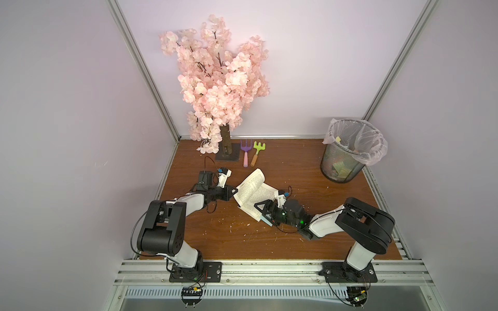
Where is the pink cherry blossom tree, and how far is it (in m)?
(217, 84), 0.688 m
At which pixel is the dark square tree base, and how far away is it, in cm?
(234, 155), 114.6 cm
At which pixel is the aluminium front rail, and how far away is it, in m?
(262, 273), 0.763 m
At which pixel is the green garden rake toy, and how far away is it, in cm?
(258, 147), 117.6 cm
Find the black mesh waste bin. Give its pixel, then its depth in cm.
(339, 164), 94.0 cm
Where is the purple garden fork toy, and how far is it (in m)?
(246, 149), 1.169 m
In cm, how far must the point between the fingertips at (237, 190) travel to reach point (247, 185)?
5.3
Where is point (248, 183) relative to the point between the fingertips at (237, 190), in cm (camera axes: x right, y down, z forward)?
5.4, -3.4, 0.4
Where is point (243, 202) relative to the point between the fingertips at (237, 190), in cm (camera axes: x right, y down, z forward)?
3.2, 5.4, -2.3
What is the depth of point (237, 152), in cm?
116.2
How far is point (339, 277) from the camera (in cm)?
73.3
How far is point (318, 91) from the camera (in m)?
1.005
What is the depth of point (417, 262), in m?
0.781
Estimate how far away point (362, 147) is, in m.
0.928
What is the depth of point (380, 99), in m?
1.007
